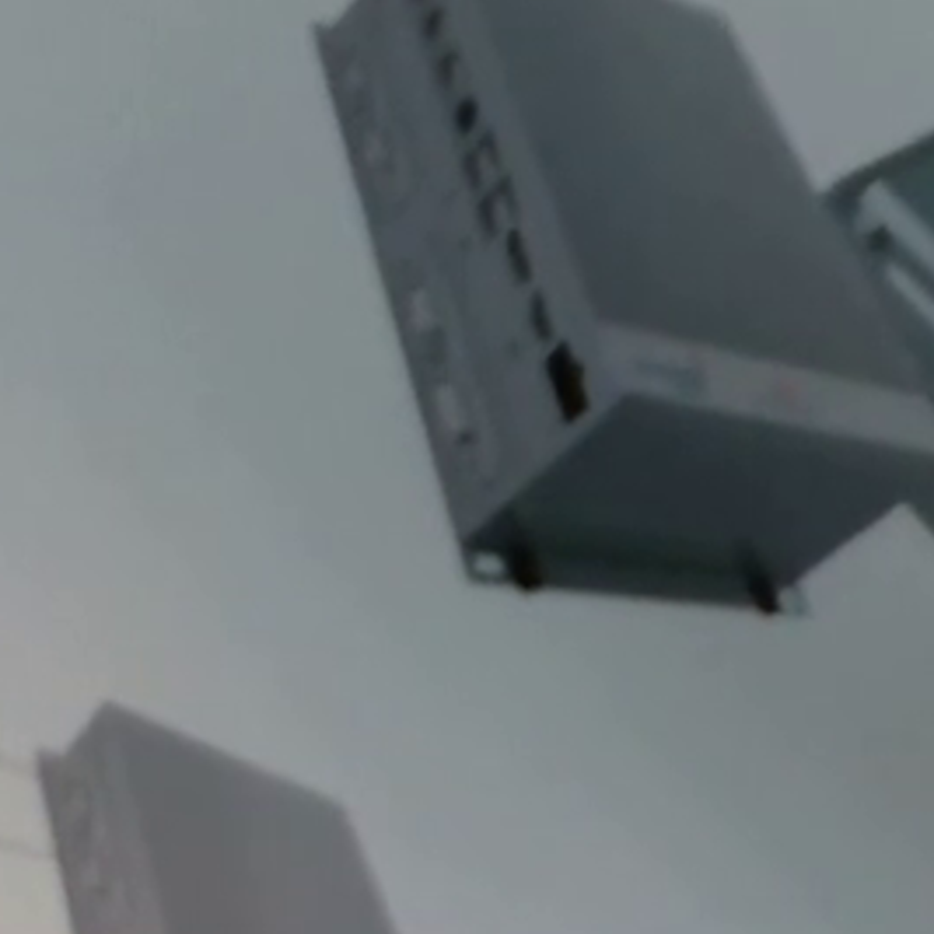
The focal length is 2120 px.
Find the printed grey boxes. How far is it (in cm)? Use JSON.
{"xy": [606, 264], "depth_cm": 13.8}
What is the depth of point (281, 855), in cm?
14.2
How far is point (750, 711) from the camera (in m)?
0.140
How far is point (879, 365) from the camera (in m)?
0.140
